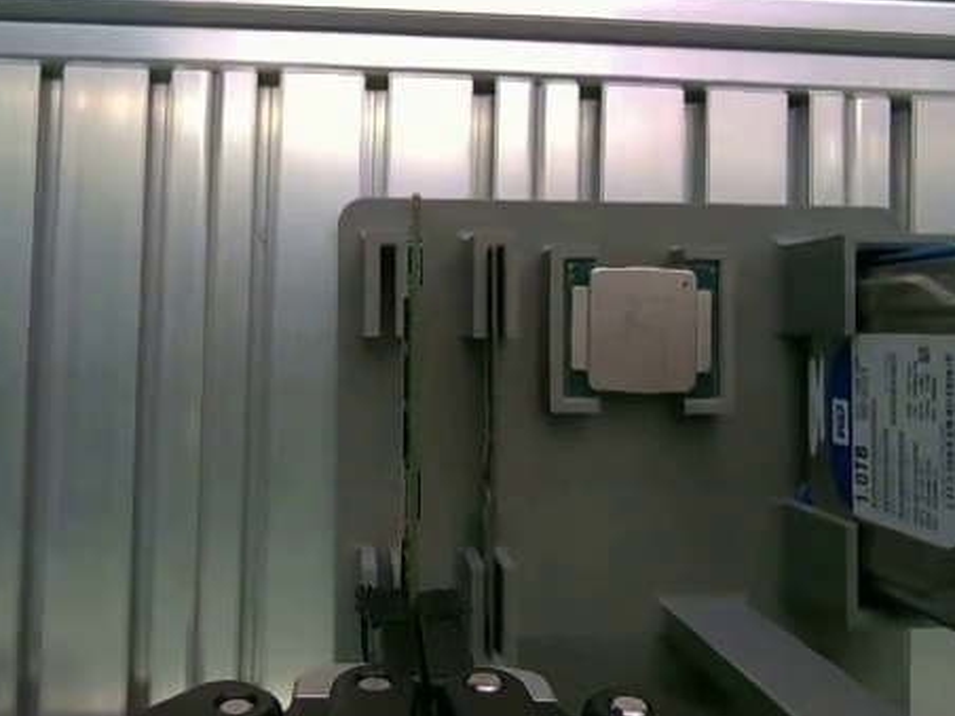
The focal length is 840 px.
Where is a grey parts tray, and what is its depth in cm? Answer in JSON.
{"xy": [632, 499], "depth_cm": 29.8}
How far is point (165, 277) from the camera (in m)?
0.301
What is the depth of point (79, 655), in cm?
29.5
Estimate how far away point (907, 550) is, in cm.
24.4
